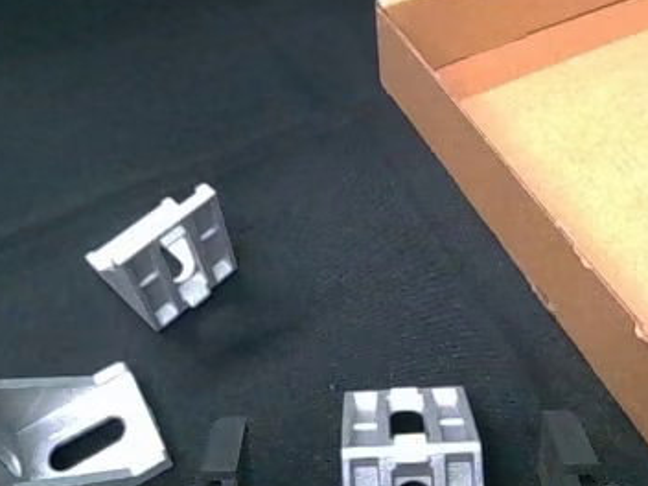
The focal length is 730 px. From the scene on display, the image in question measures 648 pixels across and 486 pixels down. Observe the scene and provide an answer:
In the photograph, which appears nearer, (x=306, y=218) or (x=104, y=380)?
(x=104, y=380)

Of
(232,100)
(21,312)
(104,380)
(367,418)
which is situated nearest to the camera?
(367,418)

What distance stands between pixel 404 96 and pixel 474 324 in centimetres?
9.7

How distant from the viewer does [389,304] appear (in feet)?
0.76

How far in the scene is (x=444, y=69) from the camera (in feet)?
0.96

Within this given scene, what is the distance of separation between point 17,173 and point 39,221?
1.11 inches

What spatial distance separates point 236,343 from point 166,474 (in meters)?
0.04

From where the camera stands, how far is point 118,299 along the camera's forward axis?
0.793 ft

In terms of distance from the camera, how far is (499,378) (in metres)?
0.21

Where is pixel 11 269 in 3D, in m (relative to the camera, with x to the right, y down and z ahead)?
(-0.107, 0.009, 0.253)

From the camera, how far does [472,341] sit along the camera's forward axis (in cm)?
22.2

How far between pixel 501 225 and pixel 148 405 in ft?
0.40

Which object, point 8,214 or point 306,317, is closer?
point 306,317

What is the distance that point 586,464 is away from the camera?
0.14m

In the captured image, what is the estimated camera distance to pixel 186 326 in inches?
9.20

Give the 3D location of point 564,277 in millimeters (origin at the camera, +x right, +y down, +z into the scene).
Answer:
(68, 10, 206)

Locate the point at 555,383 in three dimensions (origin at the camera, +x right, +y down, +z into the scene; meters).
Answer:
(0.067, 0.040, 0.211)

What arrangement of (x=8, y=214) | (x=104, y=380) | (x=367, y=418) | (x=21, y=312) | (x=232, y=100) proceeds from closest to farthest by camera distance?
(x=367, y=418)
(x=104, y=380)
(x=21, y=312)
(x=8, y=214)
(x=232, y=100)

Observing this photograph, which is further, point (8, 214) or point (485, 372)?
point (8, 214)

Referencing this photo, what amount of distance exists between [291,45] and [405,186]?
97 mm

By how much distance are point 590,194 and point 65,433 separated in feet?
0.60

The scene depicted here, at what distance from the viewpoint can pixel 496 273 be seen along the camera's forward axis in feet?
0.77

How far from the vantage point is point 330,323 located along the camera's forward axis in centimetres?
22.9
